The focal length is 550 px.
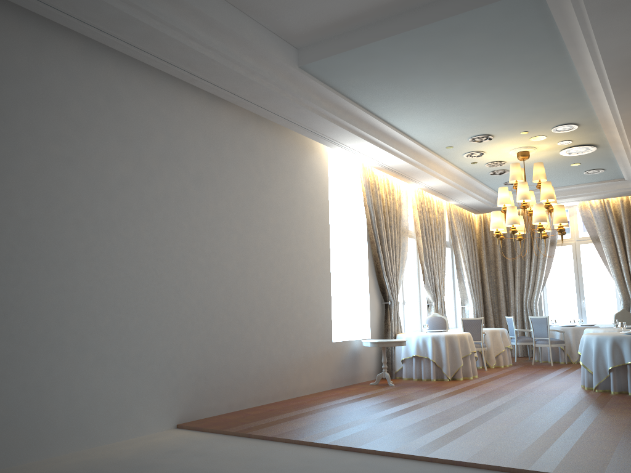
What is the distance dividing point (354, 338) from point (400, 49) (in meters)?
5.84

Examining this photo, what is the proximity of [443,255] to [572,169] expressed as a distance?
137 inches

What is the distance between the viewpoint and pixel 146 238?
6183 mm

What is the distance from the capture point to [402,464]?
15.0 ft

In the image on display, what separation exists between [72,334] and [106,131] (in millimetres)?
2163

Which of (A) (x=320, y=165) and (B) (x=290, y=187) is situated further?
(A) (x=320, y=165)

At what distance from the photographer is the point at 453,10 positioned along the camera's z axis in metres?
5.80

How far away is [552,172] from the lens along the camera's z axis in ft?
40.7

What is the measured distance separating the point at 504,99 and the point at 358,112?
2.16 meters

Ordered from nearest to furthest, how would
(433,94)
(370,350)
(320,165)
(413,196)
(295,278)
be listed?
(433,94), (295,278), (320,165), (370,350), (413,196)

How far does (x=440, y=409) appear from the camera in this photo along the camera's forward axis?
6887mm

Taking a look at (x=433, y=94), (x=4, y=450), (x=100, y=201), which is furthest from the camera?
(x=433, y=94)

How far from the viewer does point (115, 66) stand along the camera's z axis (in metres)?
6.07

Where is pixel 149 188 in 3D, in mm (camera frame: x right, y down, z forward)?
(-1912, -550, 6291)

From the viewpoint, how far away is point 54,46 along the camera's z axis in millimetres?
5469

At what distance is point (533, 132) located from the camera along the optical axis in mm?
9612

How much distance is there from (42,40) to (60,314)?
268cm

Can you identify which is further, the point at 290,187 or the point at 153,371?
the point at 290,187

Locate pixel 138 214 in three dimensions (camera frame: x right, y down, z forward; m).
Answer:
(-1.98, -0.25, 6.13)

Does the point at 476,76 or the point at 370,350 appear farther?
the point at 370,350

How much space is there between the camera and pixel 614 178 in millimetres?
13045

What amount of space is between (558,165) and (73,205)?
10.1 metres

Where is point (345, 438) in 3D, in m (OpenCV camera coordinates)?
(0.30, 1.99, 5.40)
